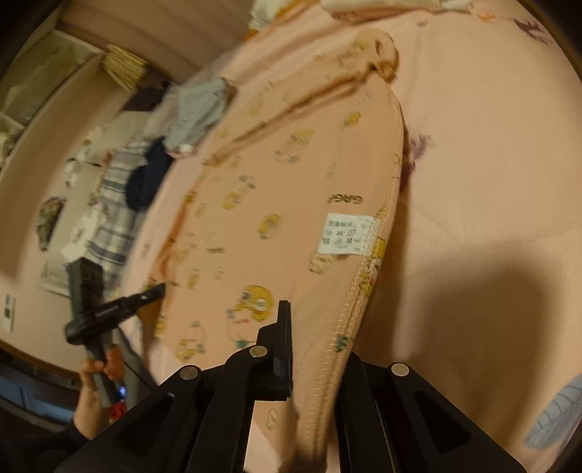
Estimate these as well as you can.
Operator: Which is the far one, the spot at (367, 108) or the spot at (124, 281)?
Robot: spot at (124, 281)
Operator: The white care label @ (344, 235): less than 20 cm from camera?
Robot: yep
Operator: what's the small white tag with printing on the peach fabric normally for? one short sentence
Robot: It normally gives washing and care information for the fabric.
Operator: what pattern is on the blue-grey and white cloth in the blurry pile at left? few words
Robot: plaid / checked
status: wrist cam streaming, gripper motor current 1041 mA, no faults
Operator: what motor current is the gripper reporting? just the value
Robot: 1041 mA
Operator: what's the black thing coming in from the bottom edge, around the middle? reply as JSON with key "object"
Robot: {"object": "gripper jaws"}
